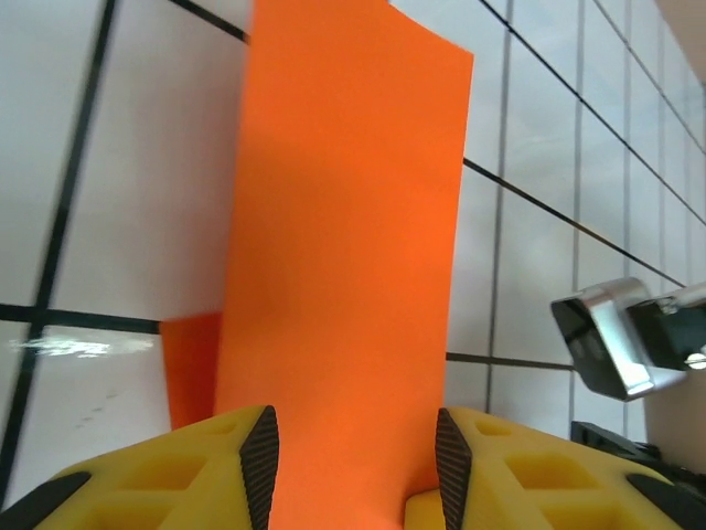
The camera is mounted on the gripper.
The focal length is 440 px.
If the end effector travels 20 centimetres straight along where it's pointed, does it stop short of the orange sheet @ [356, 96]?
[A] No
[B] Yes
[A] No
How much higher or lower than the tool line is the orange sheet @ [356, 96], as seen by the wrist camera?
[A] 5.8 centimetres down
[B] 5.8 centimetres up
[B] 5.8 centimetres up
